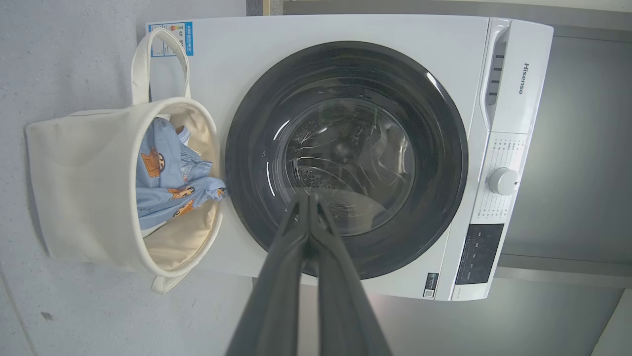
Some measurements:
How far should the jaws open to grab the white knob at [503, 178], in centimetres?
Approximately 5.6 centimetres

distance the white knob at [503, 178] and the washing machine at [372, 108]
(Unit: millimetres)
Approximately 295 millimetres

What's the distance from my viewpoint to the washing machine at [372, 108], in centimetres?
Approximately 49.4 centimetres

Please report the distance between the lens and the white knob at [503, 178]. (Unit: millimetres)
Approximately 469 millimetres

